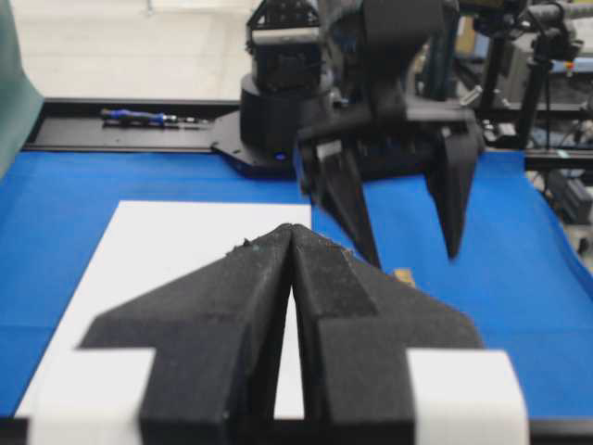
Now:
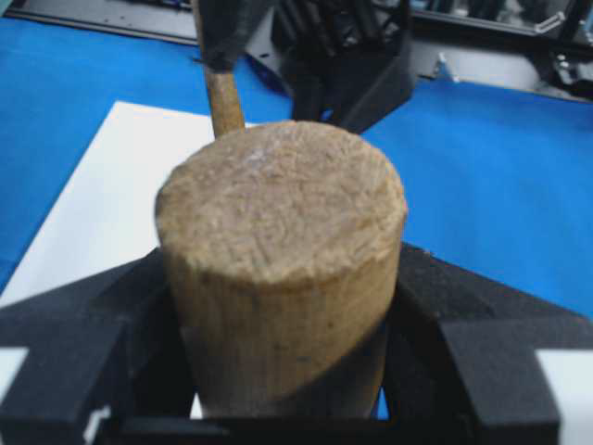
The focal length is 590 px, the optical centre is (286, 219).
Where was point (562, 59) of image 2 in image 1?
[487, 123]
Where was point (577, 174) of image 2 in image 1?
[505, 207]
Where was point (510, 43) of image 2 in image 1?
hidden
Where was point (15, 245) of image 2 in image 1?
[52, 314]
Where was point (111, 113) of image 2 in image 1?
[117, 210]
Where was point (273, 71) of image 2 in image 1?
[246, 163]
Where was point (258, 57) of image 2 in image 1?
[232, 153]
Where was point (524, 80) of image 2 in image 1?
hidden
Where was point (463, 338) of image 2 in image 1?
on the gripper
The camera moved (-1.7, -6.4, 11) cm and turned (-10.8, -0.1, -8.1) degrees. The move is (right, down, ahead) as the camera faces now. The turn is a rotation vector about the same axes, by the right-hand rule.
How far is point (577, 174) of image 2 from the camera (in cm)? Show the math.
Same point in image 1: (505, 207)
Lens distortion: small
With the camera's turn undone = (505, 207) rotated by (10.8, 0.1, 8.1) degrees = (517, 126)
Disparity in x = 517 - 577 = -60 px
Pixels from centre = 517 - 286 = 231 px
Depth = (focal length * move right - pixels from centre * move ahead) / disparity = (590 * (-1.7) - 231 * 11) / (-60) = (-1003 - 2541) / (-60) = -3544 / (-60) = 59.1 cm
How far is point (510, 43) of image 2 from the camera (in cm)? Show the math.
Same point in image 1: hidden, so can't triangulate
Depth ~ 78.3 cm
